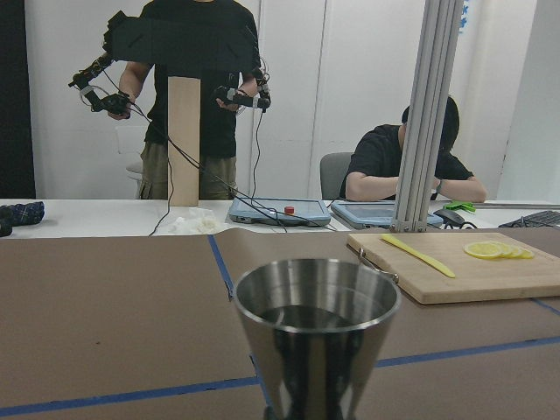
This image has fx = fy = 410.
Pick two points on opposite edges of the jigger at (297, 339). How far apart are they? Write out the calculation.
Actual size ≈ 6.6 cm
Edges: (248, 339), (385, 339)
Apparent size = 385 - 248 = 137 px
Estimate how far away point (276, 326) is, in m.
0.181
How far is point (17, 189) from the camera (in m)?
2.155
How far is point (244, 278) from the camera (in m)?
0.219
